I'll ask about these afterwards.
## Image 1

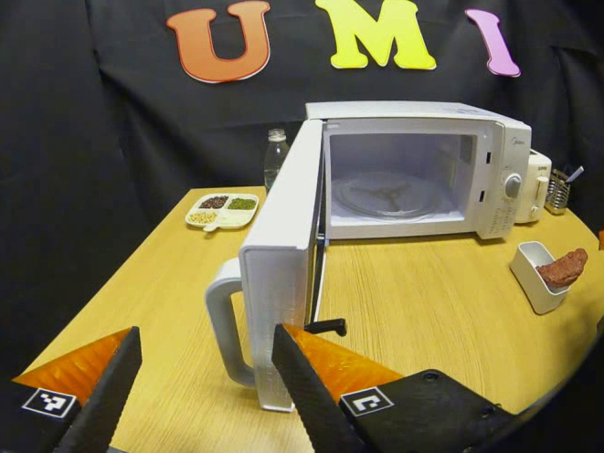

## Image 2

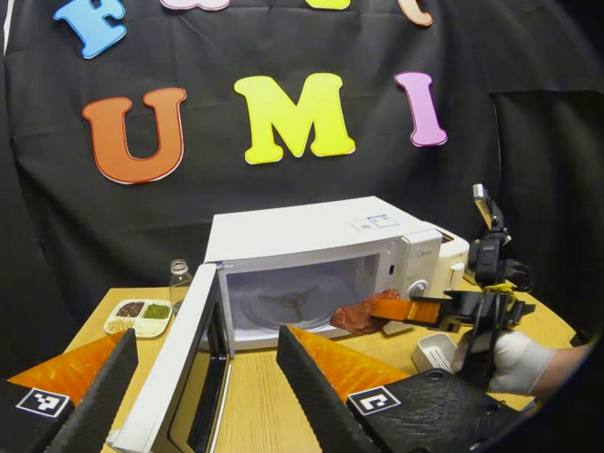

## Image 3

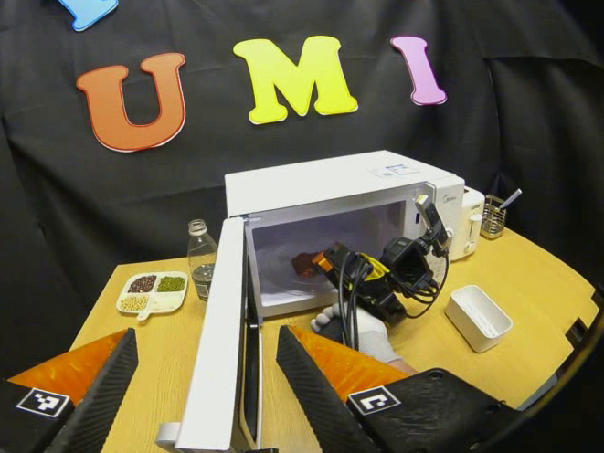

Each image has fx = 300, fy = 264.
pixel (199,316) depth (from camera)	19.9 inches
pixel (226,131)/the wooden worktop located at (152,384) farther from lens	Pixel (226,131)
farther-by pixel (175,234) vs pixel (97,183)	5.1 inches
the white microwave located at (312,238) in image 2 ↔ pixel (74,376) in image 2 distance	16.3 inches
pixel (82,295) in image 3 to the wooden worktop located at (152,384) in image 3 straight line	21.4 inches
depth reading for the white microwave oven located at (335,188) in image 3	17.8 inches
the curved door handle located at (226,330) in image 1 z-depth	7.2 inches
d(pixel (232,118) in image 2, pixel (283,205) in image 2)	12.6 inches
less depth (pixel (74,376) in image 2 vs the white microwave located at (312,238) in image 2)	Pixel (74,376) in image 2
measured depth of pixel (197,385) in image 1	10.3 inches
